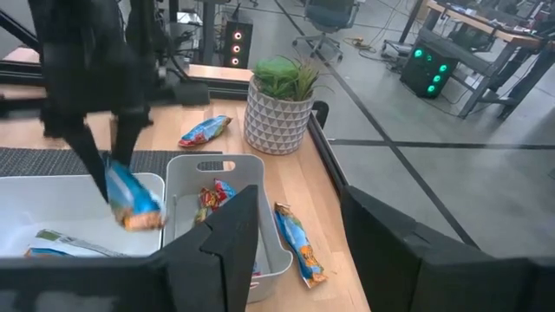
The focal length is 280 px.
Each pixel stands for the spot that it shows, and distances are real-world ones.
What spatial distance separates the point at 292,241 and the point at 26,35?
64.0 cm

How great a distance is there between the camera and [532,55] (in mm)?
3242

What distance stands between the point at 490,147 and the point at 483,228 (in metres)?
1.29

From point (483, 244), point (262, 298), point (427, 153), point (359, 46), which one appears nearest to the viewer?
point (262, 298)

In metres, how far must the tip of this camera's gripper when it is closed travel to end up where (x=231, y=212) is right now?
0.04

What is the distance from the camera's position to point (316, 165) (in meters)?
0.58

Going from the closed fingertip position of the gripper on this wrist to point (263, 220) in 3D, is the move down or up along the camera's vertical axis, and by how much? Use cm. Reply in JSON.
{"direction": "down", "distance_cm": 8.0}

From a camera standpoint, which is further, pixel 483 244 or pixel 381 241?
pixel 483 244

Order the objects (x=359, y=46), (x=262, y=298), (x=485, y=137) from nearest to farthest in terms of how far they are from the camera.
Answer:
(x=262, y=298), (x=485, y=137), (x=359, y=46)

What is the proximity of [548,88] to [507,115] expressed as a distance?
1.54 m

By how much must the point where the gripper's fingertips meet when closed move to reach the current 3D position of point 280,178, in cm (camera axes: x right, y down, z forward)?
(-0.2, 2.7, 41.6)

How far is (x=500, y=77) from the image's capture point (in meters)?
3.25

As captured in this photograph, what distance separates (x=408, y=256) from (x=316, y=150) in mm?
560

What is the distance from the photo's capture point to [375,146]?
2.34 m

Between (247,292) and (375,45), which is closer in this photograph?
(247,292)

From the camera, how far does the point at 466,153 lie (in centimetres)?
252.9

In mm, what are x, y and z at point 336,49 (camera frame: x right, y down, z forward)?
(910, -1556, 4173)

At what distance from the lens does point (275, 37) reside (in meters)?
4.09

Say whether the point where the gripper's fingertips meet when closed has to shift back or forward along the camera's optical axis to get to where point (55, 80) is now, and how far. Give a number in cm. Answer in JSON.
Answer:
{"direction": "forward", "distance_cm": 7.3}

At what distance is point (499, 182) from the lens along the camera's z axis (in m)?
2.26

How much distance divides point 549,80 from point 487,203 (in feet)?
11.69

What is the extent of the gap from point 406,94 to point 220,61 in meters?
2.21

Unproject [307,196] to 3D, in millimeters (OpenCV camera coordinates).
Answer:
(57, 75, 504)

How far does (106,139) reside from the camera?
522 mm

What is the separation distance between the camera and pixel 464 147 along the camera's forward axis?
2614 millimetres

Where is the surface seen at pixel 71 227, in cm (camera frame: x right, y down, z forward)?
(-27.2, 9.8, 37.2)

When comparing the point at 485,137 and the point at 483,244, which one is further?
the point at 485,137
